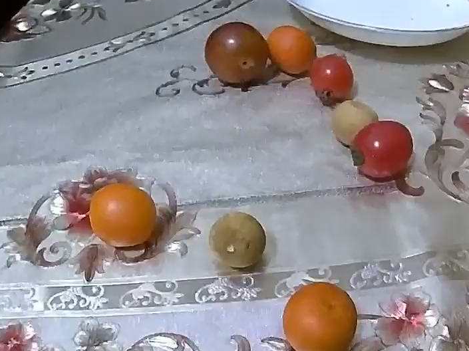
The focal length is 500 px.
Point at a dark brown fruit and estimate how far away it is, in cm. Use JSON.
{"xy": [236, 50], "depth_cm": 29.8}
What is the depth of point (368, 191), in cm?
24.5
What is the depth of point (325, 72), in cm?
28.2
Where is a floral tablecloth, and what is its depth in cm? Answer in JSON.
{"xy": [100, 120], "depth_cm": 32.0}
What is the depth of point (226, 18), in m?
0.381
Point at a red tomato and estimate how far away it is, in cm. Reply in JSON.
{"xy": [384, 148], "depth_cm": 23.4}
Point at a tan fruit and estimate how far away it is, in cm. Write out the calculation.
Position in the image: (237, 240)
Edges: (208, 240), (267, 240)
Size in pixels = 267 − 208 = 59 px
Physical size ≈ 2.7 cm
Distance = focal length × physical size / size in pixels = 500 × 2.7 / 59 = 22.9 cm
